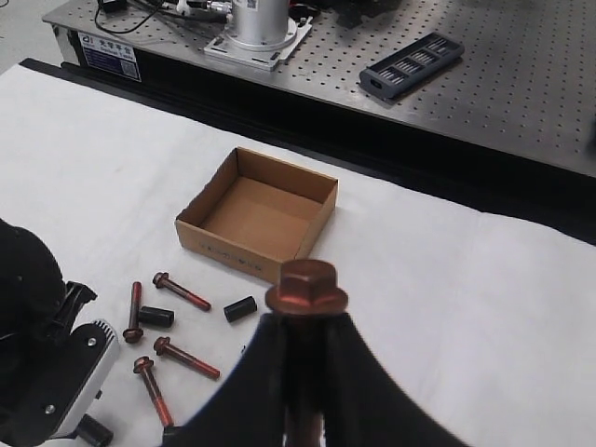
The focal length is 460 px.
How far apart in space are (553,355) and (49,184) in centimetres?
67.3

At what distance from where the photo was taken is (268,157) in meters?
0.615

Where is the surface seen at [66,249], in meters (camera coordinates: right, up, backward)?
(-0.295, -0.058, -0.572)

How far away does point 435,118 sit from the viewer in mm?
667

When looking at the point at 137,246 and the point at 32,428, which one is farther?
the point at 137,246

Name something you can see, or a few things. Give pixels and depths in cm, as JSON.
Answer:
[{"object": "cardboard box", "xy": [233, 250], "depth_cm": 53.1}]

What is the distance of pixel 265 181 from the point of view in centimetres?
64.8

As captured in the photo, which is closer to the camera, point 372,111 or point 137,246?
point 137,246

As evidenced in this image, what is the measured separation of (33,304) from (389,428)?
0.919 feet

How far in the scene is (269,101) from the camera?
73.2cm

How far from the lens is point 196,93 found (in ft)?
2.586

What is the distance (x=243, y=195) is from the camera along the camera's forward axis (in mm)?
636

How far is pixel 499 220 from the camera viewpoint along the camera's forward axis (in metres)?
0.624

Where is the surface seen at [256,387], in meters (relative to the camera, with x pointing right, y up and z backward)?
(-0.008, -0.030, -0.075)

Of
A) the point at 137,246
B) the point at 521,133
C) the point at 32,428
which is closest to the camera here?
the point at 32,428

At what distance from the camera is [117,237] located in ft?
1.924

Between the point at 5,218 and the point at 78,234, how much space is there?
0.104 m

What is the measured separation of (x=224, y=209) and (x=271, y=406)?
1.834 feet
